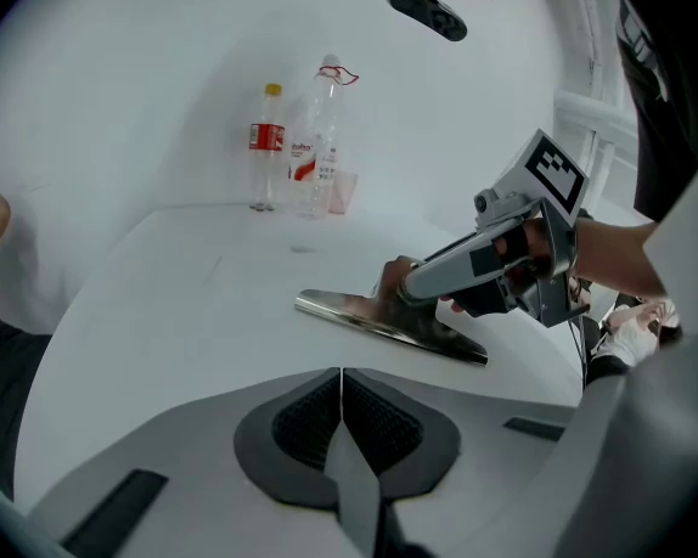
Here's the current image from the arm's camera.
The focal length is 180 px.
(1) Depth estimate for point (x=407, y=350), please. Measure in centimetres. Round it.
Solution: 14
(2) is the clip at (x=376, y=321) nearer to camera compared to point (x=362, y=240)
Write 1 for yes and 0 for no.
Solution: 1
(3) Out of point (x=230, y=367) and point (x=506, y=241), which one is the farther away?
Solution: point (x=506, y=241)
